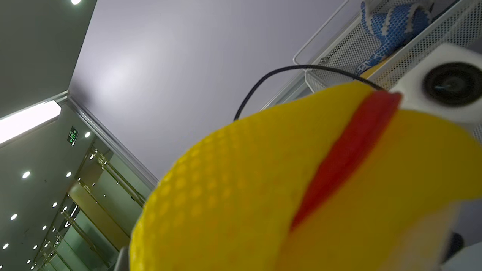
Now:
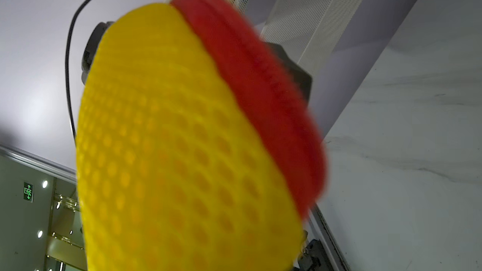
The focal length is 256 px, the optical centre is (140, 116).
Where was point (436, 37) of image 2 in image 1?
out of view
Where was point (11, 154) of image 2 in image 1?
[79, 111]
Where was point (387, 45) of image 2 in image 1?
out of view
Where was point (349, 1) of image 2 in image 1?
out of view
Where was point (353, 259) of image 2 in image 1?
out of view
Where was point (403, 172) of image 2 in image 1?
out of view
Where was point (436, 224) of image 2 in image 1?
out of view
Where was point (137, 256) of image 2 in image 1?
moved
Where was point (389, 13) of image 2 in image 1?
out of view
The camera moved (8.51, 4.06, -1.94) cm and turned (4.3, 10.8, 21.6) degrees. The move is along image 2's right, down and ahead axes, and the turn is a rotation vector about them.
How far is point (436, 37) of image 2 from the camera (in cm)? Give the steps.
Match in image 1: out of view, so can't triangulate
Depth ≈ 41.5 cm
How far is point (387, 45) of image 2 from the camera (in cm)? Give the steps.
Match in image 1: out of view, so can't triangulate
Depth ≈ 51.0 cm
